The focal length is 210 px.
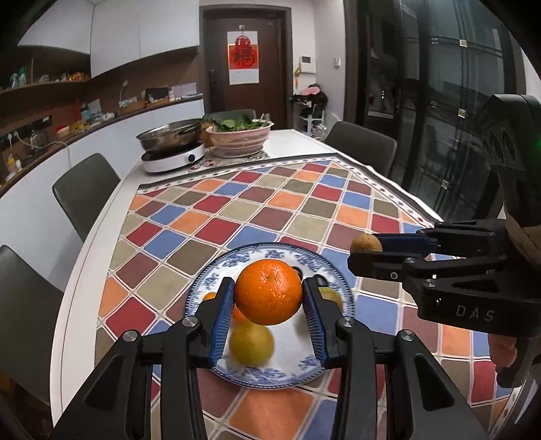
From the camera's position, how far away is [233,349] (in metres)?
0.178

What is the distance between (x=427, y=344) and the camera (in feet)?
0.606

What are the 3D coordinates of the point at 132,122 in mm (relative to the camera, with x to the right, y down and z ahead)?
(-1175, -926, 1332)

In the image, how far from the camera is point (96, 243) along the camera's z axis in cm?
36.2

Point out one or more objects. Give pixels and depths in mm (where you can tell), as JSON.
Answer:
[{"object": "plate", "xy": [271, 382], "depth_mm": 170}, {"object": "held orange", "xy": [268, 291], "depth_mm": 109}, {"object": "dark glass doors", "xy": [440, 101]}]

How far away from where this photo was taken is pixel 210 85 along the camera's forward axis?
1751mm

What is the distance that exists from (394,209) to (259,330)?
0.428m

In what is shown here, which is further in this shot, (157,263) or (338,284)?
(157,263)

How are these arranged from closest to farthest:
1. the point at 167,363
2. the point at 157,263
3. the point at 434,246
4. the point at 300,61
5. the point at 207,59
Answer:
the point at 167,363
the point at 434,246
the point at 157,263
the point at 207,59
the point at 300,61

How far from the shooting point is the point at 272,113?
7.102ft

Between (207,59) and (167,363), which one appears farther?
(207,59)

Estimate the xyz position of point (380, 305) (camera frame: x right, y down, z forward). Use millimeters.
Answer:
(156, 105, 246)

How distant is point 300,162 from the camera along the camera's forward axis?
2.183 feet

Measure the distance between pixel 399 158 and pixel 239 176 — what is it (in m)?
1.418

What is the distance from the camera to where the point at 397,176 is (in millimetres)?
1421

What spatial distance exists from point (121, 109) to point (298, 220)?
2015 mm

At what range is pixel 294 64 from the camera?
5.584 ft
